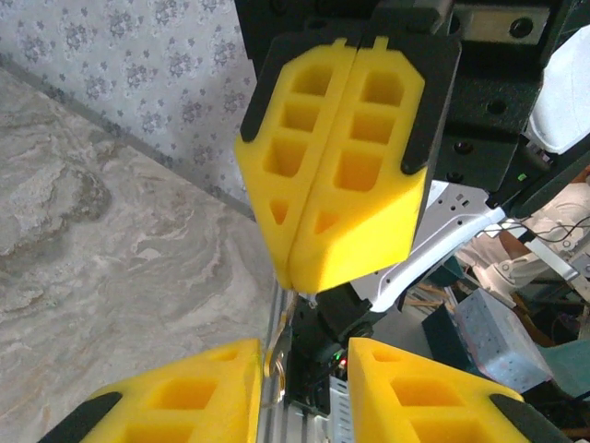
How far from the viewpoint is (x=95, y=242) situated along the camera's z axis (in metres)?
0.466

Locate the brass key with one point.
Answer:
(279, 343)

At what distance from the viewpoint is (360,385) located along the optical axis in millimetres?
75

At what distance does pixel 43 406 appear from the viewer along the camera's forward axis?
31.0 centimetres

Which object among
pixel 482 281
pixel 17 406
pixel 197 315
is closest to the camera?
pixel 17 406

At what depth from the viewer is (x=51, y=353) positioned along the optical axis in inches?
13.51

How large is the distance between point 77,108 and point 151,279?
417mm

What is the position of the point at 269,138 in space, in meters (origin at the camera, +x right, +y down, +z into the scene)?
(-0.004, -0.015, 0.064)

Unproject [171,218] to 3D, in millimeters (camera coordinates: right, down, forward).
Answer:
(-201, -6, 594)

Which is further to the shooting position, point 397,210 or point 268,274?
point 268,274

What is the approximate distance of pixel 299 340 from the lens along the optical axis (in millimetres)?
518

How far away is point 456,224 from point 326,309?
7.60 inches

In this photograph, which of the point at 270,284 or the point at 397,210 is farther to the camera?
the point at 270,284

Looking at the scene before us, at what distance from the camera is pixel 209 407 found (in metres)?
0.060

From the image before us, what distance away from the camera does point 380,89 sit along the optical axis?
0.069 meters

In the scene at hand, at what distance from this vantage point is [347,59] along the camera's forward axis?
67mm

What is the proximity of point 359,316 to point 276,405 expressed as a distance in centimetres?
15.5

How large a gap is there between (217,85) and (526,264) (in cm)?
125.6
